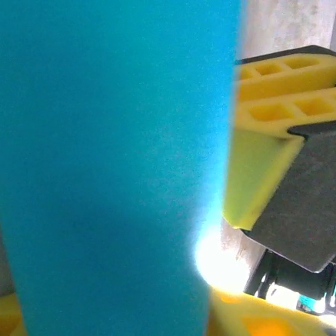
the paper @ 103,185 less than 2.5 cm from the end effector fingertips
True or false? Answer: false
